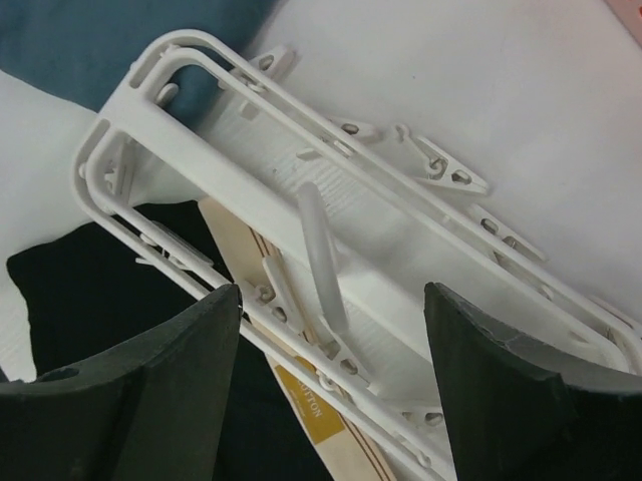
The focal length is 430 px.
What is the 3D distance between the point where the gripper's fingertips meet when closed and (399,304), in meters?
0.104

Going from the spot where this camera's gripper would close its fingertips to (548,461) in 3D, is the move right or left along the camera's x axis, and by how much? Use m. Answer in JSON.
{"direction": "right", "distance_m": 0.030}

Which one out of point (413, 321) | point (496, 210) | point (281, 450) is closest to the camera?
point (413, 321)

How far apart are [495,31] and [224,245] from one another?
0.729 ft

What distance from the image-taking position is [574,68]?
256 mm

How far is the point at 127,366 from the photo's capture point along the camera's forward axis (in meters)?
0.080

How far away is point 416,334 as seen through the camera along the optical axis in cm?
24.1

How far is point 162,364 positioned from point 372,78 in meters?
0.247

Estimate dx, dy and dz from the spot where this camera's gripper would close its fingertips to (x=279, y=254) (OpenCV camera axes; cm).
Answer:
(-3.1, -0.8, 14.4)

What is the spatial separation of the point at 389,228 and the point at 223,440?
183 millimetres

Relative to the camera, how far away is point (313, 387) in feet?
0.814

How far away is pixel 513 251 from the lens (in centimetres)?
26.0

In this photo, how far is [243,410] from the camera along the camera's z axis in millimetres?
294

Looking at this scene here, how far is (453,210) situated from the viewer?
0.252m

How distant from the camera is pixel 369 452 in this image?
276 mm

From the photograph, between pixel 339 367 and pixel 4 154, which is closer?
pixel 339 367

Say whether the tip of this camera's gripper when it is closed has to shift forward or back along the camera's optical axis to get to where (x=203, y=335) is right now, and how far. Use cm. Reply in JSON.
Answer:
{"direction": "back", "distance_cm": 4.2}

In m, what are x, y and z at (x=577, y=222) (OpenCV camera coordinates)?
(0.155, -0.011, 0.255)

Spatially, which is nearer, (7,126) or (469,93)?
(469,93)

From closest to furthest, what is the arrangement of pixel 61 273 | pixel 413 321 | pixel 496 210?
1. pixel 413 321
2. pixel 496 210
3. pixel 61 273

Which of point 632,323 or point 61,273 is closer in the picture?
point 632,323

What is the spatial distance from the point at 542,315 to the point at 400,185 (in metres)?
0.117

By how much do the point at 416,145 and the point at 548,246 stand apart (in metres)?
0.101

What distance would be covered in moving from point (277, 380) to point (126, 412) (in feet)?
0.751

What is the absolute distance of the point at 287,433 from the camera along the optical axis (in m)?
0.287

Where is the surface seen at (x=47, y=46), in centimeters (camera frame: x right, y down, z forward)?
(-19.1, -13.6, 30.7)

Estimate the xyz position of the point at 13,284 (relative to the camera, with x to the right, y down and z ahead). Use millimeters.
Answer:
(-239, 34, 343)
